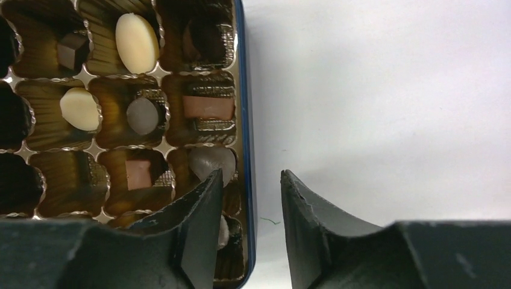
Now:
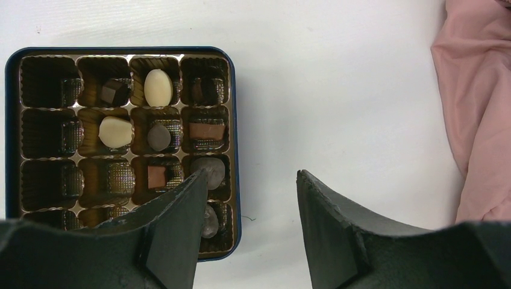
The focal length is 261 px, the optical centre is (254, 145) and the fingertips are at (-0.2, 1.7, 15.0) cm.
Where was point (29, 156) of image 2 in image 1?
out of view
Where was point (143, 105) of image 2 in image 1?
[114, 71]
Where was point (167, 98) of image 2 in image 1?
[150, 59]
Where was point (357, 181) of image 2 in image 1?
[430, 176]
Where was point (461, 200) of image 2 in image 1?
out of view
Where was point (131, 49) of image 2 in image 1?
out of view
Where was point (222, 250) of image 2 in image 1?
[234, 276]
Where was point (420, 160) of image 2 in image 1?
out of view
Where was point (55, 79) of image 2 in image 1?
out of view
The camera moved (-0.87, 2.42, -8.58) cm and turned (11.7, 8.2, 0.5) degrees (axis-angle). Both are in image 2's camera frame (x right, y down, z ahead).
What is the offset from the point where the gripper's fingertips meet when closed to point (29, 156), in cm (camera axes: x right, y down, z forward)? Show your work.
Same point in image 1: out of view, so can't triangulate
Depth by eye: about 21.1 cm
Right of the camera: about -18.4 cm
Down from the camera: about 0.9 cm
Offset = (right, down, depth) - fingertips = (-18.4, 0.9, 21.1) - (-0.2, 1.7, 15.0) = (-18.2, -0.8, 6.1) cm
Would the fingertips close on that exact spot? no
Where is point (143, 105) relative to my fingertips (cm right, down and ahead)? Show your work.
Same point in image 1: (114, 71)
Lens distortion: small
Corrected for the turn = (114, 71) rotated by (-11.7, -8.2, -0.5) degrees = (68, 124)
Shift in x = 68 - 143 = -75 px
Pixels from centre = 68 - 254 = -186 px
Depth = (focal length * move right - pixels from centre * move ahead) / shift = (261 * (-0.87) - (-186) * (-8.58)) / (-75) = (-227.07 - 1595.88) / (-75) = -1822.95 / (-75) = 24.3 cm
Right of the camera = (x - centre x) * depth / focal length = (143 - 254) * 24.3 / 261 = -10.3 cm
Down from the camera = (y - centre y) * depth / focal length = (105 - 145) * 24.3 / 261 = -3.7 cm
Offset = (right, down, depth) - fingertips = (-10.3, -3.7, 24.3) - (-0.2, 1.7, 15.0) = (-10.1, -5.4, 9.3) cm
Would the fingertips close on that exact spot? no
